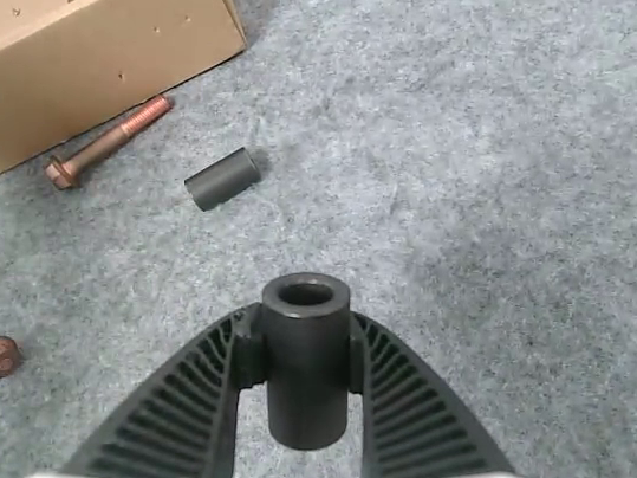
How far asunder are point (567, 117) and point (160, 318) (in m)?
0.212

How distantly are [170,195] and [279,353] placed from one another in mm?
179

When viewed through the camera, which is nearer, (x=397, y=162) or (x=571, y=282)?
(x=571, y=282)

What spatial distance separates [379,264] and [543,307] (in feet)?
0.230

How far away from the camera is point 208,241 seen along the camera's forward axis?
26.4 cm

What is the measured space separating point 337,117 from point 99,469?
0.726ft

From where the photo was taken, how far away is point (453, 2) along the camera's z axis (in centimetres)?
28.7

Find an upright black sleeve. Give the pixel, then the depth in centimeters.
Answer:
[305,366], 12.0 centimeters

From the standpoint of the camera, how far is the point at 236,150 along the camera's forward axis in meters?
0.263

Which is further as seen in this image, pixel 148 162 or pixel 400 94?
pixel 148 162

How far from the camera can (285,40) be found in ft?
1.000

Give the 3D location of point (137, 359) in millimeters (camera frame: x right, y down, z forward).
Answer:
(-82, 55, 248)

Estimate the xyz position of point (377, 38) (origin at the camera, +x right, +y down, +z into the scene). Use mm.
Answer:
(32, -109, 289)

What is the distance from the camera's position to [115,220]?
0.923ft

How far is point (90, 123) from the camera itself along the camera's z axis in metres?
0.306

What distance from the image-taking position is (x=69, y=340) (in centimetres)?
26.1

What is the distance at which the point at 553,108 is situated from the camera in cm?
24.8

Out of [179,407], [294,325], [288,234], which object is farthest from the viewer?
[288,234]
